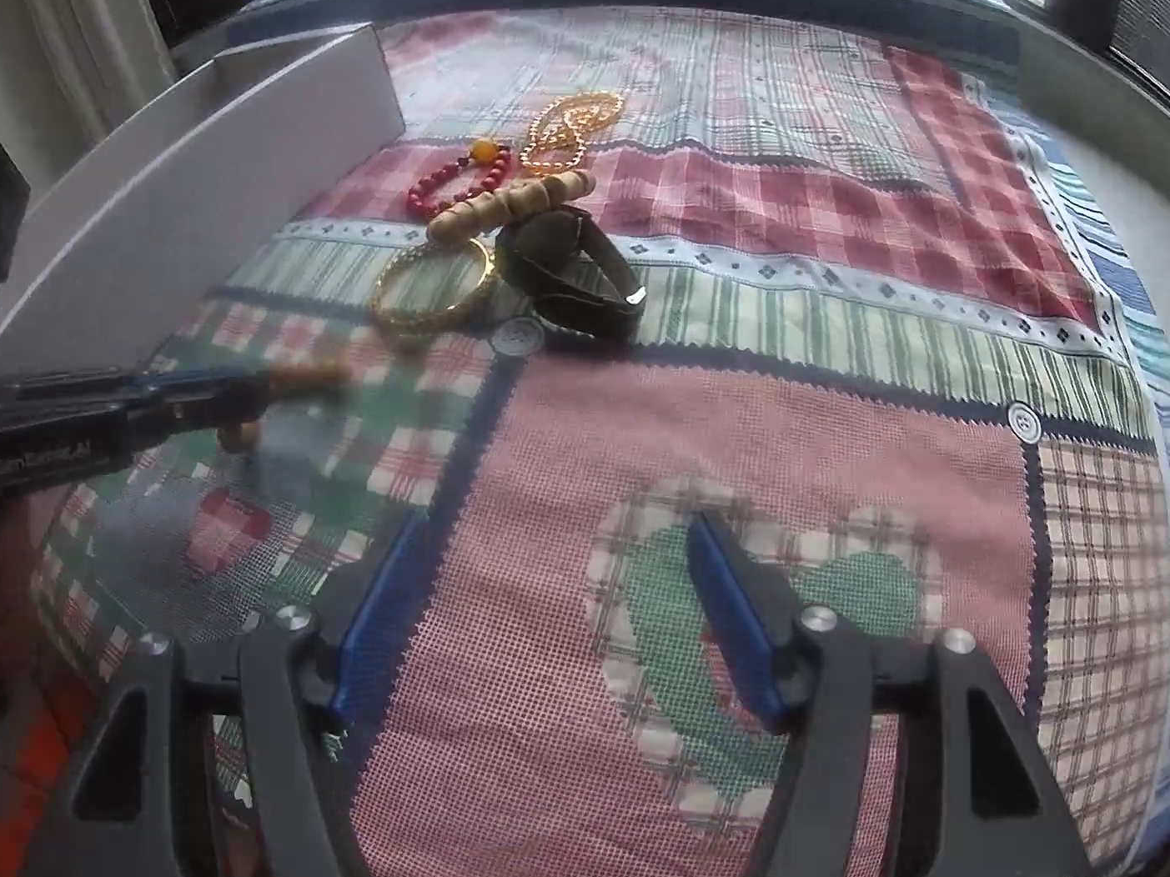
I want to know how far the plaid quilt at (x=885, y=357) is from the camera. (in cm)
19.2 centimetres.
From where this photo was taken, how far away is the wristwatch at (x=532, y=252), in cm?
21.8 centimetres.
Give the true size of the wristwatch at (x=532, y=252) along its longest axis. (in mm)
69 millimetres.
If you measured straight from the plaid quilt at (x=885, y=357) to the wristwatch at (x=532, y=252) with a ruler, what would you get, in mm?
164 millimetres.
